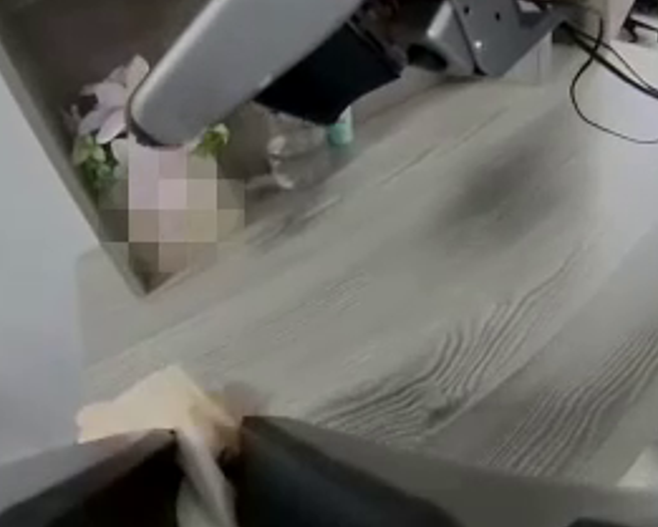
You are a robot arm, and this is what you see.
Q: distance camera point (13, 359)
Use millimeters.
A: 382
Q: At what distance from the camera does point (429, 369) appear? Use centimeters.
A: 24.9
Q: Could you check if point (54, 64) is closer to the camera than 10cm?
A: no
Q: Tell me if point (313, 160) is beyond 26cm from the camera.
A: yes
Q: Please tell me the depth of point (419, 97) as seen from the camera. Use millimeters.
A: 542
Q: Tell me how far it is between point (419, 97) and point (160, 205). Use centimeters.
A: 42.3
